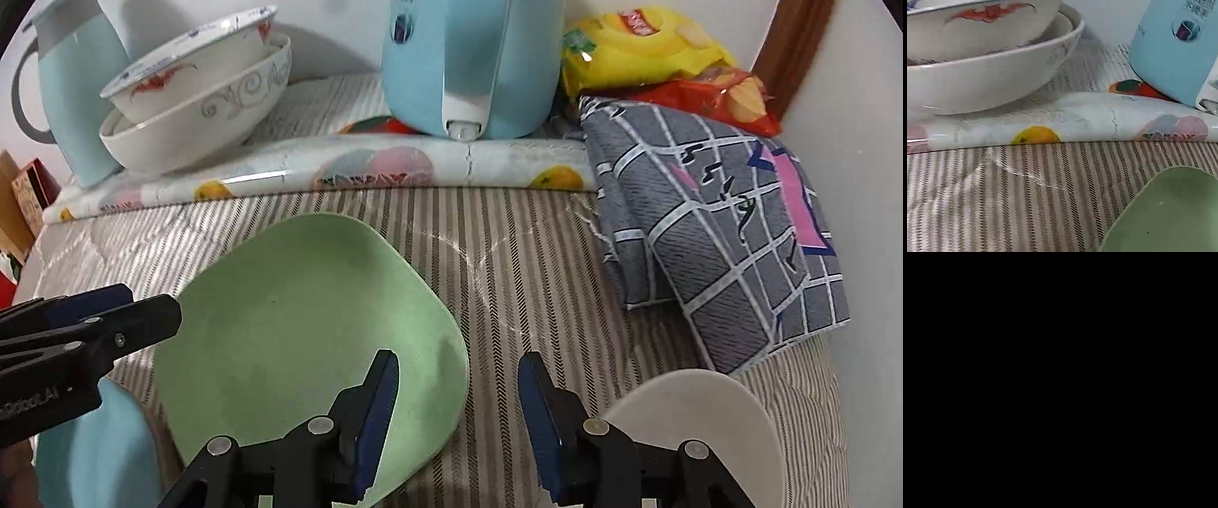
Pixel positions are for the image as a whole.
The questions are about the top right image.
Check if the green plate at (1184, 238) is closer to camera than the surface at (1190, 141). yep
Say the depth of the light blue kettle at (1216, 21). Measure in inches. 7.7 inches
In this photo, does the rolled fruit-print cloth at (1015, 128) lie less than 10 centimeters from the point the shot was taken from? nope
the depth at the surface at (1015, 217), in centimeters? 16.0 centimeters
